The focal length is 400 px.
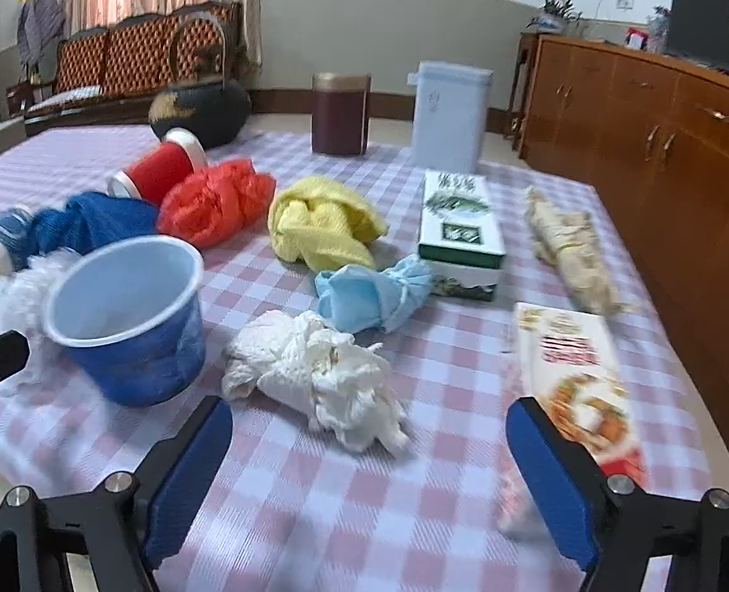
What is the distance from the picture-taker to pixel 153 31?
6.168ft

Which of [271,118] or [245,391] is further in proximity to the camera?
[271,118]

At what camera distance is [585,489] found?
0.07m

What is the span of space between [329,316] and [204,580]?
142 mm

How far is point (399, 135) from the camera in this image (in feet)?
7.17

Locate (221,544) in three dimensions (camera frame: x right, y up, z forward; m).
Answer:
(-0.053, -0.093, 0.118)

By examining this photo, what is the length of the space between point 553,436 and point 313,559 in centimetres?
9.4

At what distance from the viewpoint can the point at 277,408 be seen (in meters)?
0.17

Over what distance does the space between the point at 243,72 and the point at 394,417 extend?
105.26 inches

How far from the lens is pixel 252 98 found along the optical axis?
2.38m

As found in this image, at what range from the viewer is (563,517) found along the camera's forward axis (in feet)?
0.23

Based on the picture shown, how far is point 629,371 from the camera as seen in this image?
197mm

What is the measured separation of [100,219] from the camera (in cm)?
22.1

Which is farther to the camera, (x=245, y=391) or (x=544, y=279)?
(x=544, y=279)

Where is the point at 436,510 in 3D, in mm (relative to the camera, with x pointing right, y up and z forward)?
(28, -84, 136)

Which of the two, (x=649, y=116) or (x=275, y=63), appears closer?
(x=649, y=116)

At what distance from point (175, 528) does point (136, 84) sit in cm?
285.6

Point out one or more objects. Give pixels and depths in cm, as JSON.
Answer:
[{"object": "beige wrapper", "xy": [569, 250], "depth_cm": 24.0}, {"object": "green box", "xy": [460, 230], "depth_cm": 24.1}, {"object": "red-and-white carton", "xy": [576, 371], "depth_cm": 15.2}, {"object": "blue mask", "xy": [370, 295], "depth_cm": 20.6}, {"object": "yellow cloth", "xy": [326, 224], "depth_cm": 23.5}]
